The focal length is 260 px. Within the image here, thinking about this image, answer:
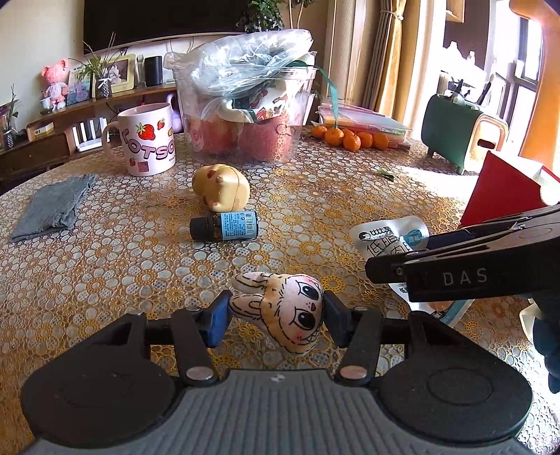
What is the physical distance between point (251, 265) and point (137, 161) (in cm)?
24.0

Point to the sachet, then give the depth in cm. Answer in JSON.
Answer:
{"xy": [389, 234], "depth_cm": 19.5}

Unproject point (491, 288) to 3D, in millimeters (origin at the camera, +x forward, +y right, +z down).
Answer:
(70, 78, 20)

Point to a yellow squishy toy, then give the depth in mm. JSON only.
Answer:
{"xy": [220, 190], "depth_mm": 237}

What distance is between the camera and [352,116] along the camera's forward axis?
49.5 centimetres

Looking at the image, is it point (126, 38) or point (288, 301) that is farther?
point (126, 38)

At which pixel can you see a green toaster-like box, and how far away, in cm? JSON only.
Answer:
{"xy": [459, 137], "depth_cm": 39.7}

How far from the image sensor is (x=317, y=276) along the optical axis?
0.689 feet

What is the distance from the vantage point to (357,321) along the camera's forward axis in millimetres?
101

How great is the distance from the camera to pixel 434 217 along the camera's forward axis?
0.969 ft

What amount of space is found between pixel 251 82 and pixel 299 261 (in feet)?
0.846

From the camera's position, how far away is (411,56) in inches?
47.04

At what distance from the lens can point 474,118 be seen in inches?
13.94

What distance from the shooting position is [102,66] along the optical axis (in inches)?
46.80

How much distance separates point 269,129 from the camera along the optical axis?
344 millimetres

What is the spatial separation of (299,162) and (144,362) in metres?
0.372

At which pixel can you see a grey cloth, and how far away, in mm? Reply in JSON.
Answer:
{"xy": [52, 207], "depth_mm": 252}

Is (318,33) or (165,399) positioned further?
(318,33)

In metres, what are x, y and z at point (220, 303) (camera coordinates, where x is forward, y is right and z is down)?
(0.121, -0.027, 0.034)

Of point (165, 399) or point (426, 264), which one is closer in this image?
point (165, 399)

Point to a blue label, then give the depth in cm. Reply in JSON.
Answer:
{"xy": [224, 225], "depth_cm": 22.3}

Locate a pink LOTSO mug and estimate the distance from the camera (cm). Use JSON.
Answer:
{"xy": [147, 139], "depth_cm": 30.6}

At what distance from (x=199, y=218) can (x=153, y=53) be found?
1816 mm
